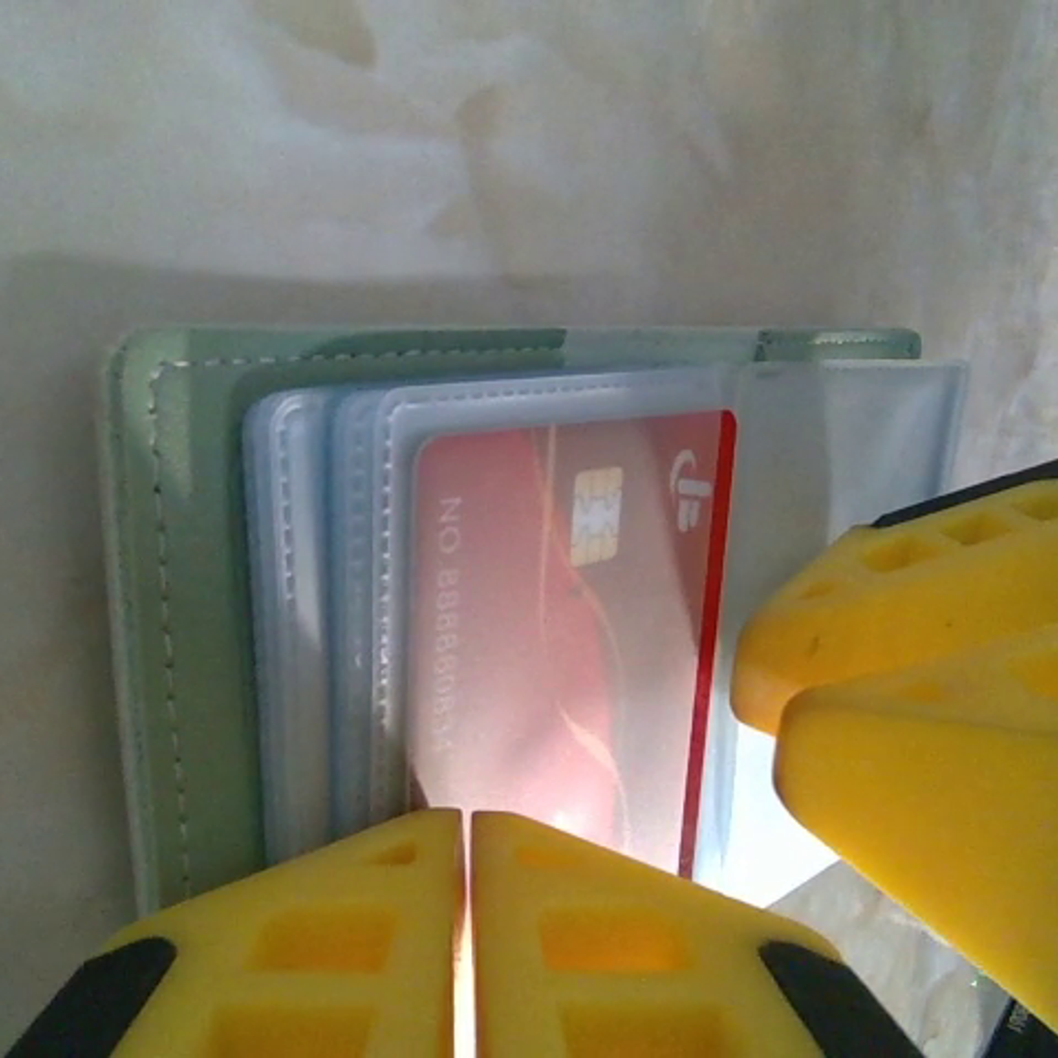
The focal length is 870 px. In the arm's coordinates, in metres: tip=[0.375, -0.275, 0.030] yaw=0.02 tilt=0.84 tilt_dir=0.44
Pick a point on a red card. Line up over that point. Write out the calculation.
Red card: at (567, 541)
Going straight down, the gripper lands at: (386, 813)
Offset right in the image ≈ 0.013 m
Offset up in the image ≈ 0.034 m
Image right, in the arm's axes = (cos(yaw), sin(yaw)) = (cos(0.02), sin(0.02)) = (1.000, 0.020)
Image up, in the arm's axes = (-sin(yaw), cos(yaw)) = (-0.020, 1.000)
Move = offset right · image right + offset up · image up = 0.013 · (1.000, 0.020) + 0.034 · (-0.020, 1.000) = (0.012, 0.034) m
Target = tip + move = (0.375, -0.275) + (0.012, 0.034) = (0.387, -0.241) m
Length of the move = √(0.012² + 0.034²) = 0.036 m
Already lined up (within 0.02 m)? 0.036 ≥ 0.02, so no
